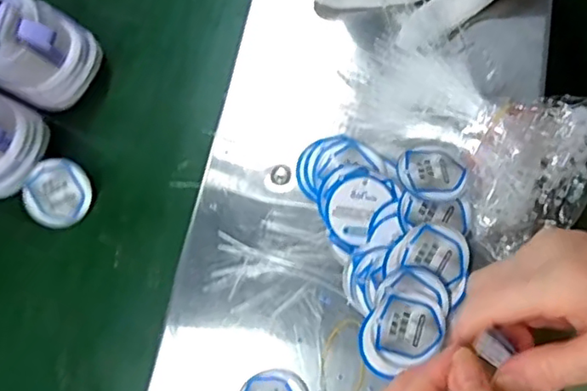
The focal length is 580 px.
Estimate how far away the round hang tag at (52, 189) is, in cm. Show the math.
Edge pixels: (20, 192), (93, 192)
Actual size ≈ 5.6 cm
Apparent size = 93 − 20 = 73 px
Depth = focal length × actual size / apparent size = 580 × 5.6 / 73 = 44.5 cm
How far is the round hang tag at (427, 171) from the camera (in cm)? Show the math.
Edge pixels: (396, 174), (467, 174)
Actual size ≈ 5.0 cm
Apparent size = 467 − 396 = 71 px
Depth = focal length × actual size / apparent size = 580 × 5.0 / 71 = 40.8 cm
